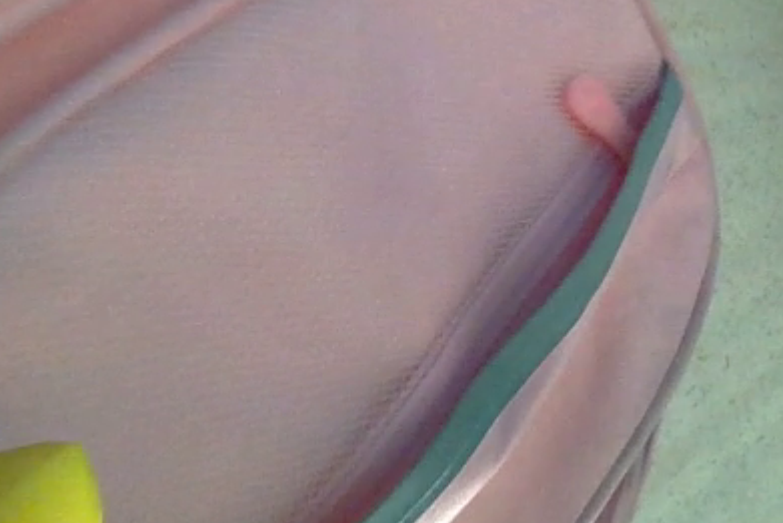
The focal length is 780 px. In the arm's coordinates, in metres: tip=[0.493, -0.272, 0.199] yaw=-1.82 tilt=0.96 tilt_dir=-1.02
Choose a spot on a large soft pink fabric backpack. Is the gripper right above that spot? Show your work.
Large soft pink fabric backpack: pixel (269, 167)
Going straight down, the gripper lands at: (216, 435)
Error right in the picture ≈ 0.008 m
Error up in the picture ≈ 0.051 m
Picture right, in the arm's axes = (cos(yaw), sin(yaw)) = (cos(-1.82), sin(-1.82)) = (-0.247, -0.969)
Picture up, in the arm's axes = (-sin(yaw), cos(yaw)) = (0.969, -0.247)
Move = error right · picture right + error up · picture up = 0.008 · (-0.247, -0.969) + 0.051 · (0.969, -0.247) = (0.047, -0.020) m
New position = tip + move = (0.493, -0.272) + (0.047, -0.020) = (0.540, -0.292) m
Distance to move = √(0.047² + (-0.020)²) = 0.051 m
Lined up (within 0.02 m)? 0.051 ≥ 0.02, so no
